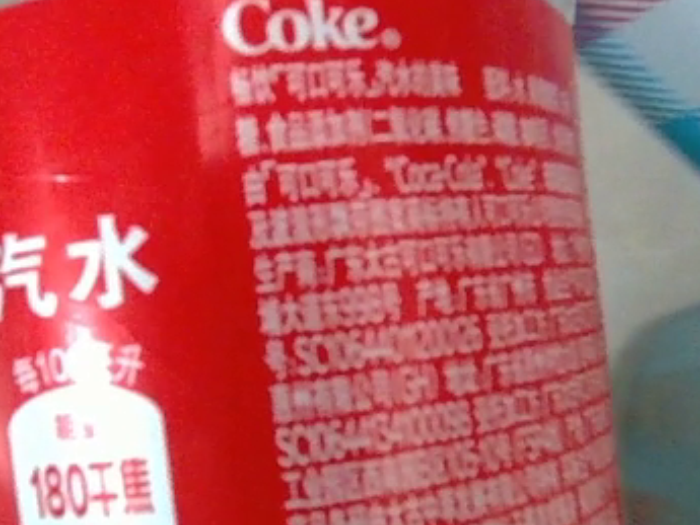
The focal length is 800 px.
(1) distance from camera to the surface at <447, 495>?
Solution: 51 millimeters.
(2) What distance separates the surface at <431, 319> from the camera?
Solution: 52 millimeters.
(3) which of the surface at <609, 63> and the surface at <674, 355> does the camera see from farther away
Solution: The surface at <609, 63>.
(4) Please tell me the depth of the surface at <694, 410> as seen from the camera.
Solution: 382 millimeters.
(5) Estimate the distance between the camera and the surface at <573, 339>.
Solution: 61 millimeters.
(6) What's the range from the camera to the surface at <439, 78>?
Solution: 56 millimeters.
